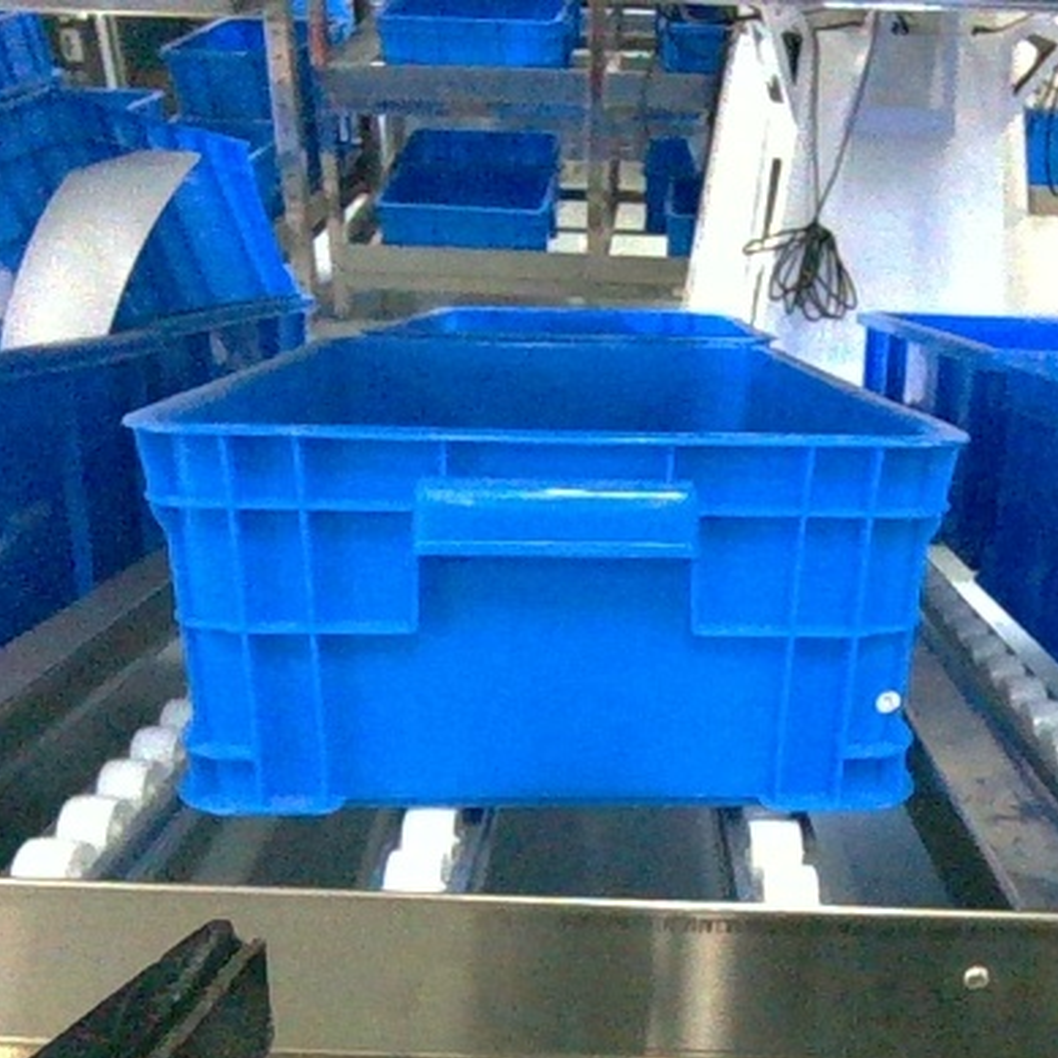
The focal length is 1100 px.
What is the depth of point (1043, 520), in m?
0.700
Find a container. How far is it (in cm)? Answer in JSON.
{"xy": [553, 545], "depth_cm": 40.2}
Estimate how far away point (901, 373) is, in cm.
104.0
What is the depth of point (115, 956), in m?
0.386
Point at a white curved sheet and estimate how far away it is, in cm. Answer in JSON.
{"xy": [91, 229], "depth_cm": 72.4}
